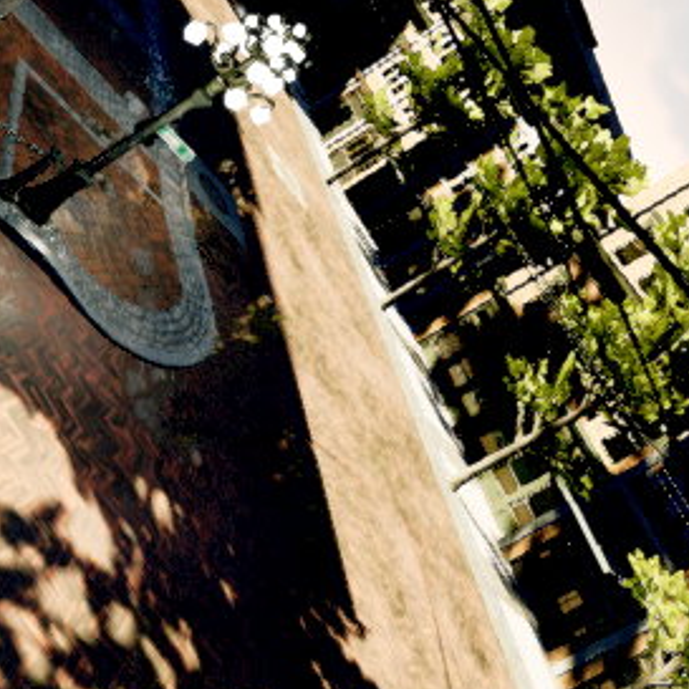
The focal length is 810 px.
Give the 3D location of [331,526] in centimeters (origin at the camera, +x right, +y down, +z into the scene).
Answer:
(-15, 301, 1384)

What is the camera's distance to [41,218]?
995cm

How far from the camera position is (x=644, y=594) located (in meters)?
18.7

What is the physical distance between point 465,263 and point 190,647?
25482 millimetres

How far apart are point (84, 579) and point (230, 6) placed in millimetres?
35836

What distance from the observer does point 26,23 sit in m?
13.2

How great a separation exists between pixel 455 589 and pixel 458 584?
0.43 m

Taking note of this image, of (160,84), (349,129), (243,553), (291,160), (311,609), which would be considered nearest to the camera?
(243,553)

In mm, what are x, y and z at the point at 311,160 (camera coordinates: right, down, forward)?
(-1294, -8016, 34566)

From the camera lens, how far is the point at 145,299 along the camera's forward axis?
39.2 feet

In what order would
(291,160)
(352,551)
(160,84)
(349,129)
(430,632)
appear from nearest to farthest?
1. (352,551)
2. (430,632)
3. (160,84)
4. (291,160)
5. (349,129)

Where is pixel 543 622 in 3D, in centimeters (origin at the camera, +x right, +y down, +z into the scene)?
(607, 825, 2438)

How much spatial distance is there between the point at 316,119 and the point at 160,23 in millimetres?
20472

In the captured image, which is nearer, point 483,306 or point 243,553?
point 243,553

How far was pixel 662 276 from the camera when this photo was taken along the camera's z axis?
21.0m

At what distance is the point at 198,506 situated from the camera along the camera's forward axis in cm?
1020

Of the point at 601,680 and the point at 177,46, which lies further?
the point at 177,46

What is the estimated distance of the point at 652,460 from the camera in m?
23.6

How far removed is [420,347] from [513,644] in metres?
14.1

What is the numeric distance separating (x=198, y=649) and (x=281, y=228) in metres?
15.1

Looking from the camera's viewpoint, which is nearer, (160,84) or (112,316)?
(112,316)

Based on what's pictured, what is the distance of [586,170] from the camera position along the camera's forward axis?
2.67 m

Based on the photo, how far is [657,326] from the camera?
2040cm
